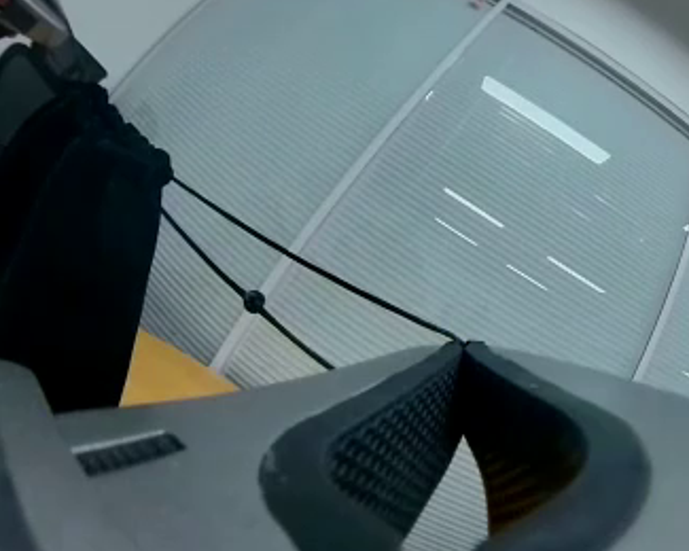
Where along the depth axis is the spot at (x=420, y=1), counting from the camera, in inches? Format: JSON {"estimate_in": 36}
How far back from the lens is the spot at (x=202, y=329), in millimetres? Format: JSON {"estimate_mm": 1032}
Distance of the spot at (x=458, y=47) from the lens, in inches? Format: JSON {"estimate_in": 35}
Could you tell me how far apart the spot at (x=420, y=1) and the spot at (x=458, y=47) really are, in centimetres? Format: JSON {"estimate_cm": 29}
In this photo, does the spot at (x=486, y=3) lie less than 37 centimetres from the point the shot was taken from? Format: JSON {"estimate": false}
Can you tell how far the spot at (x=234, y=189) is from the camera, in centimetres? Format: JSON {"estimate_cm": 103}
